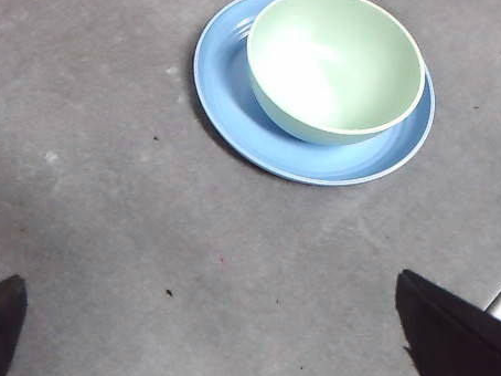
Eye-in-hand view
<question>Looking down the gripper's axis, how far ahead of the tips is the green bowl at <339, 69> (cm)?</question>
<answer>It's 33.3 cm.</answer>
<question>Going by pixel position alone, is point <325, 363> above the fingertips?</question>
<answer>No.</answer>
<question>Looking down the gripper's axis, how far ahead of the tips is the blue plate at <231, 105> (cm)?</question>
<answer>It's 30.2 cm.</answer>
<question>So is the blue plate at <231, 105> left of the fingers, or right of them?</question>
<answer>That's right.</answer>
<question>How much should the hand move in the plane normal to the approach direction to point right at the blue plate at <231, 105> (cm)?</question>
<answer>You'd move 1.4 cm right and 2.7 cm down.</answer>
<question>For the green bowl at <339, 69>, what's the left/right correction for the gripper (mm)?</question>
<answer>That's 108 mm right.</answer>
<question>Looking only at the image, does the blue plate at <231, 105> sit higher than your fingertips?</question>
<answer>Yes.</answer>
